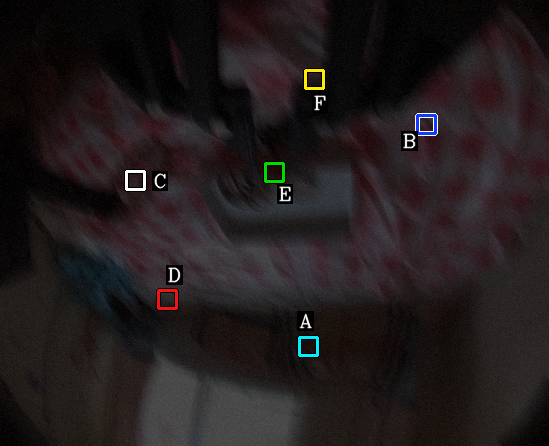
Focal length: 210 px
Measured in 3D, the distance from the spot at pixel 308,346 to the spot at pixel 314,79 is 986 mm.
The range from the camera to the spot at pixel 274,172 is 119 mm.
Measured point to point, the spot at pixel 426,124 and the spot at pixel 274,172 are 268 mm apart.
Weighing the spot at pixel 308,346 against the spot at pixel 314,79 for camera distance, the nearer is the spot at pixel 314,79.
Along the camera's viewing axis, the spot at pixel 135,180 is 402 mm out.
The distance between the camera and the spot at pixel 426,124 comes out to 224 mm.
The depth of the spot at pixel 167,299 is 1109 mm.
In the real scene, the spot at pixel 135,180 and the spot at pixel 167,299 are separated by 969 mm, point to point.
